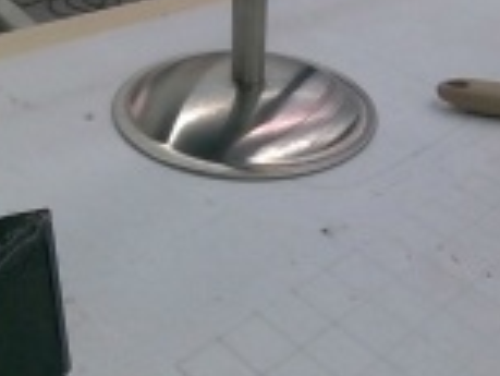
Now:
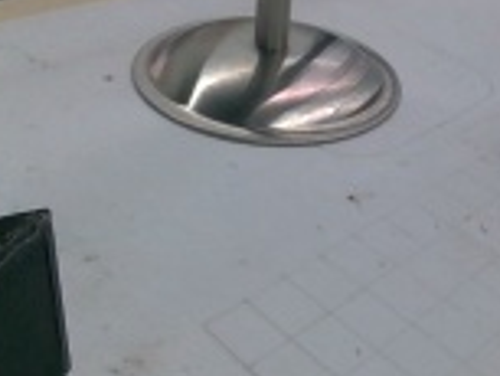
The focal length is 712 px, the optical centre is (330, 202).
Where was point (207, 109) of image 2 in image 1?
[185, 145]
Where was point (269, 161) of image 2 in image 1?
[245, 197]
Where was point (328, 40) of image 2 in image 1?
[307, 72]
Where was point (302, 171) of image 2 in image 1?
[277, 205]
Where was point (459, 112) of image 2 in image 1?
[434, 140]
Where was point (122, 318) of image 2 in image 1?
[97, 360]
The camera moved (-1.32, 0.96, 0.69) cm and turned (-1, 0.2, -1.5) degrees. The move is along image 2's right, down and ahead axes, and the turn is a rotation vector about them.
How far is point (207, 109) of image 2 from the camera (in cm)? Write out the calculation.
Match in image 1: (185, 145)
Lens distortion: small
Without the rotation = (185, 145) rotated by (1, -0.2, 1.5) degrees = (184, 129)
Shift in x = 184 - 207 = -23 px
Pixels from centre = 184 - 330 = -146 px
Depth = (focal length · move right - pixels from centre · move ahead) / shift = (712 · (-1.32) - (-146) · 0.69) / (-23) = (-939.84 - (-100.74)) / (-23) = -839.1 / (-23) = 36.5 cm
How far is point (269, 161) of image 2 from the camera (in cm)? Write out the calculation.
Match in image 1: (245, 197)
Lens distortion: small
Without the rotation = (245, 197) rotated by (1, -0.2, 1.5) degrees = (243, 182)
Shift in x = 243 - 269 = -26 px
Pixels from centre = 243 - 330 = -87 px
Depth = (focal length · move right - pixels from centre · move ahead) / shift = (712 · (-1.32) - (-87) · 0.69) / (-26) = (-939.84 - (-60.03)) / (-26) = -879.81 / (-26) = 33.8 cm
